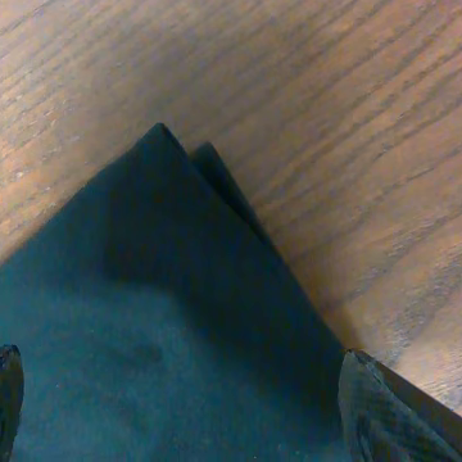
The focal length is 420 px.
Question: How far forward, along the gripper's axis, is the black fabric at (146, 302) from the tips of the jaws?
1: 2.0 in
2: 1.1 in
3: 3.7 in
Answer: 1

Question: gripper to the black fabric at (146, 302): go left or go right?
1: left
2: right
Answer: 1

